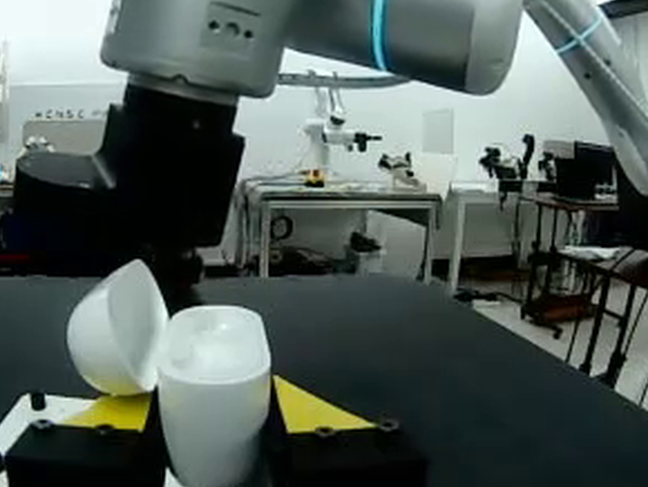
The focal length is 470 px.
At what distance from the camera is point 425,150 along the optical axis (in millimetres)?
3201

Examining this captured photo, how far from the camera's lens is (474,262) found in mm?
3715

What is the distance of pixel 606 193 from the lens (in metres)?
3.10

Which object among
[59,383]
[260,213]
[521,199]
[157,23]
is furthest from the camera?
[521,199]

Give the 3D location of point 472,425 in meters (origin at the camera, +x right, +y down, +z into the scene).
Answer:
(0.122, 0.142, 0.341)

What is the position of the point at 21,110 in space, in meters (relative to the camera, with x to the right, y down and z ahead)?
(-1.954, -0.865, 2.533)

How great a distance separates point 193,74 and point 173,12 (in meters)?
0.03

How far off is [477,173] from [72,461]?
144.82 inches

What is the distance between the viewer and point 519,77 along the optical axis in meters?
3.53

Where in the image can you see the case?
(215, 398)

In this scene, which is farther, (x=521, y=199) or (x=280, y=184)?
(x=521, y=199)

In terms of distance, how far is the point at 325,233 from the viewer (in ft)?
10.88

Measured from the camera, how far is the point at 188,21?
185 mm

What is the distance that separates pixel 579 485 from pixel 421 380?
0.618 ft

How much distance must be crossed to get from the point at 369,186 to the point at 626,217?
1.68 m

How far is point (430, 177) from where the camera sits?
2701 millimetres

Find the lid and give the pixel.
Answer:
(108,325)

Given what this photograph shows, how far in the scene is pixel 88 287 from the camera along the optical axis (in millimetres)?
596

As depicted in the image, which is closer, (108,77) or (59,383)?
(59,383)
